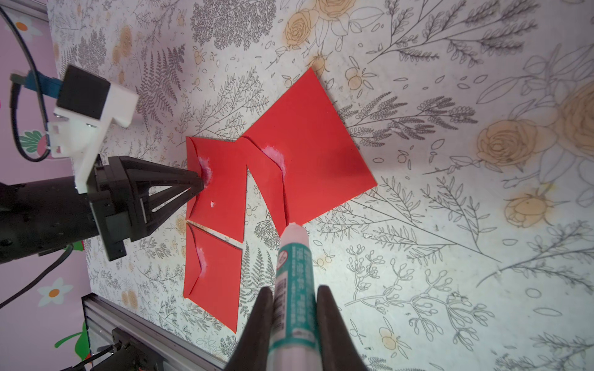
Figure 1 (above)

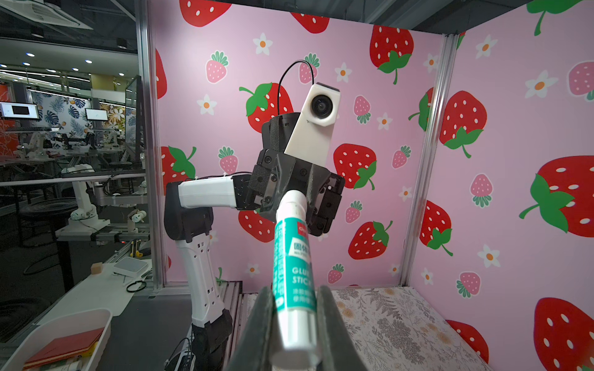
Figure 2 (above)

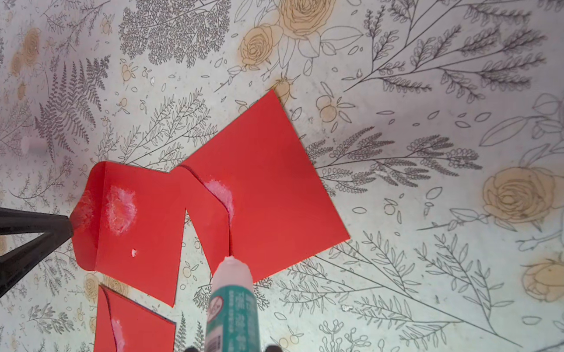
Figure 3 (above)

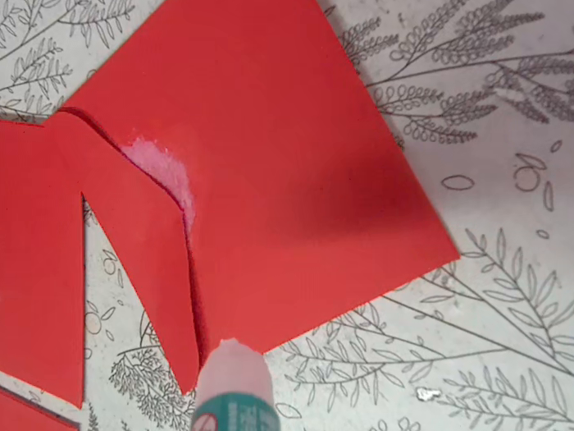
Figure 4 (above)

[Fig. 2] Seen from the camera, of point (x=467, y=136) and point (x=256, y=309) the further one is point (x=467, y=136).
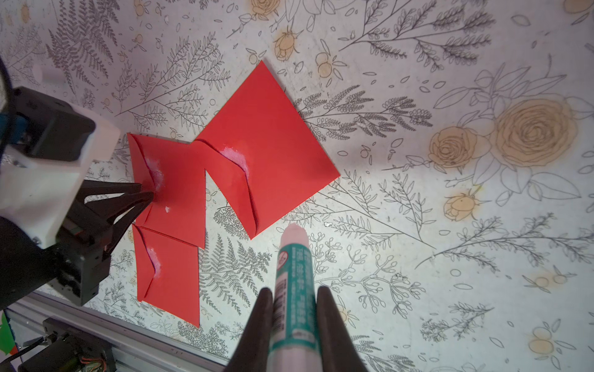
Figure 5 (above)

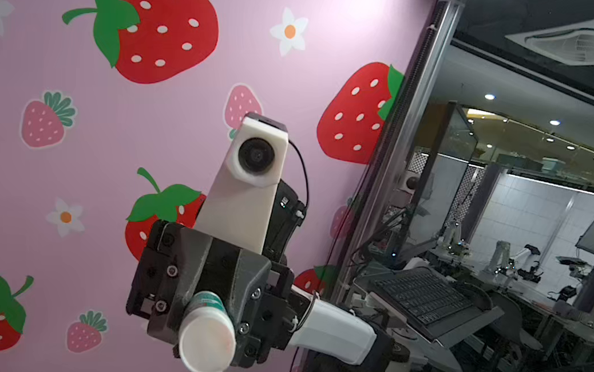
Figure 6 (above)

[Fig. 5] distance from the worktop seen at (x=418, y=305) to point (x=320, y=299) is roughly 5.8 inches
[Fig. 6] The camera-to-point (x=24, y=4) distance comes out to 20.8 inches.
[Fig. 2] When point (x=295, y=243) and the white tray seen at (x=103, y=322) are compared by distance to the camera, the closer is point (x=295, y=243).
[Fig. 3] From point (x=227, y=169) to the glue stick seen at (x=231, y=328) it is 5.6 inches.
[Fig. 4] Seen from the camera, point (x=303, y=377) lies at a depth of 6.7 inches.
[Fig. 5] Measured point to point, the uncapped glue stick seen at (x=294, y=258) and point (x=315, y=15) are 6.4 inches apart.
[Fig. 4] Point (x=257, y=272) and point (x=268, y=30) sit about 2.6 inches from each other.
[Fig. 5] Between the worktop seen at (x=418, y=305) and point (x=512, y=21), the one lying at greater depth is the worktop seen at (x=418, y=305).
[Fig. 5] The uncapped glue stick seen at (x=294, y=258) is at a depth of 3.9 inches.
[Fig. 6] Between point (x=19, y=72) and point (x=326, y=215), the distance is 21.9 inches.
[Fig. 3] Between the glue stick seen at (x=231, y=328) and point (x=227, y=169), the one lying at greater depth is point (x=227, y=169).
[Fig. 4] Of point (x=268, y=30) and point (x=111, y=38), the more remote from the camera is point (x=111, y=38).
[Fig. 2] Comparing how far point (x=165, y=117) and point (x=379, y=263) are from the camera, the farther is point (x=379, y=263).
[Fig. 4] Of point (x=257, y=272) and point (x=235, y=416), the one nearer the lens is point (x=235, y=416).
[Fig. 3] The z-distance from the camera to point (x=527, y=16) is 6.6 inches.
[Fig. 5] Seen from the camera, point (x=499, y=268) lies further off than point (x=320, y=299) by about 2.7 inches.
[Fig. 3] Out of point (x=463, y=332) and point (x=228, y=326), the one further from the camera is point (x=463, y=332).
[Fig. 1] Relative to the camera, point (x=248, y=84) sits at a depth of 8.3 inches.
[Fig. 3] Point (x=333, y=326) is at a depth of 7.4 inches.
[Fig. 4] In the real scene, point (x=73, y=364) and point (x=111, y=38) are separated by 4.6 inches, point to point.
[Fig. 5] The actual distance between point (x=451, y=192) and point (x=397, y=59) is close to 3.9 inches.
